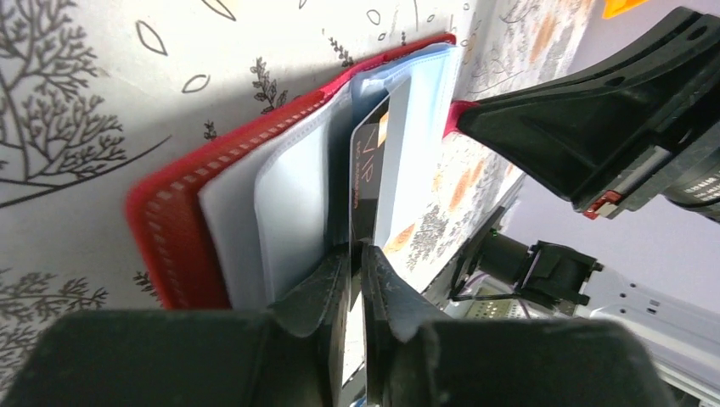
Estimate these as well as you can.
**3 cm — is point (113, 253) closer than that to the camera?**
Nope

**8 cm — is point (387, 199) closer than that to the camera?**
Nope

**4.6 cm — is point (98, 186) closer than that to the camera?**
Nope

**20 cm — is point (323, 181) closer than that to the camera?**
Yep

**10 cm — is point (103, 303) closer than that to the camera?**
Yep

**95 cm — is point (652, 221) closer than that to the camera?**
Yep

